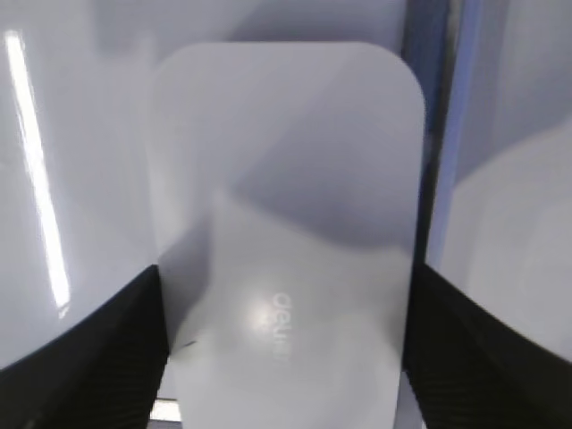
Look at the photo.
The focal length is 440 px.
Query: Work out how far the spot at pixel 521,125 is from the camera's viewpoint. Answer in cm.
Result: 13.2 cm
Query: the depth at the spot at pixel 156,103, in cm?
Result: 9.4 cm
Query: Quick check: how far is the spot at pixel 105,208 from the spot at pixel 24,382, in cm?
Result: 8.3 cm
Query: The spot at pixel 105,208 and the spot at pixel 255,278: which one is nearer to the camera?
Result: The spot at pixel 255,278
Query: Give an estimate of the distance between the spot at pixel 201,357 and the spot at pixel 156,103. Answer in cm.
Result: 6.5 cm
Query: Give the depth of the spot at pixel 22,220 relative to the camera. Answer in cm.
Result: 14.9 cm
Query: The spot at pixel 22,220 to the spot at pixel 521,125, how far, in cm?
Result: 16.2 cm
